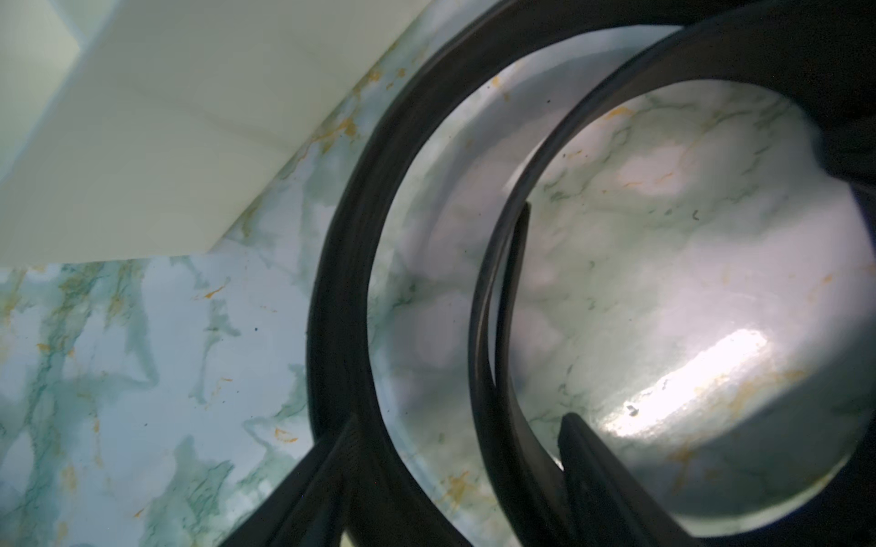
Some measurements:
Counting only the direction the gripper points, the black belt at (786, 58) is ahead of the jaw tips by 4 centimetres.
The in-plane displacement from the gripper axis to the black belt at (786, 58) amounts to 10 centimetres right and 10 centimetres up.
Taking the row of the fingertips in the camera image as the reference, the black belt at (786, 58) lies above it.
